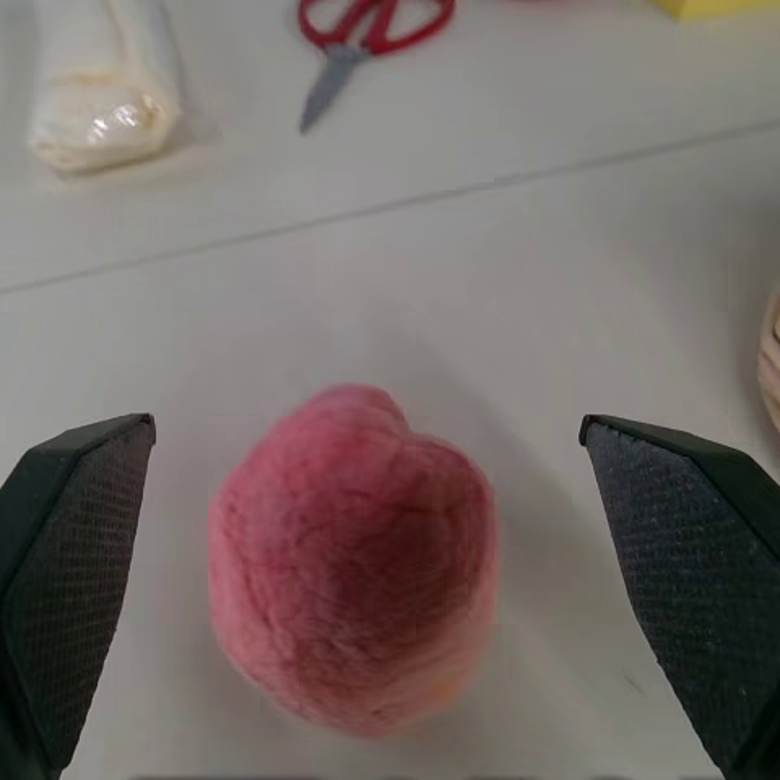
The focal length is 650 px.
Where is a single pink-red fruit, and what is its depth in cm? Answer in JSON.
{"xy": [353, 577], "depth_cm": 10.8}
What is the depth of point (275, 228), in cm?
24.2
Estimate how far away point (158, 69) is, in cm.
27.3
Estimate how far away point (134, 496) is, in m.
0.096
